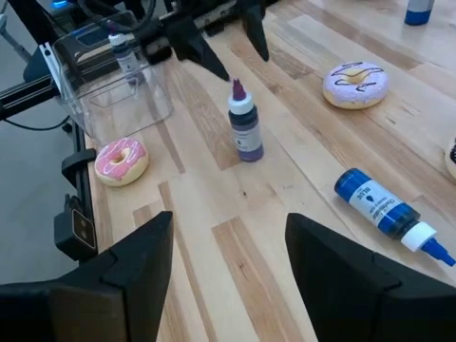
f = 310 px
**Suppose the picture is rotated 180 degrees. Which side of the gripper would the donut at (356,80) then be on, left or right?**
Left

**Poking the donut so it moves toward the image's vertical centre line: right or left side?**
Right

**If an editor dragged the two together until they overlapped, respecting occlusion by depth, which of the donut or the bottle at (392,215) would stay fully visible?**
The bottle

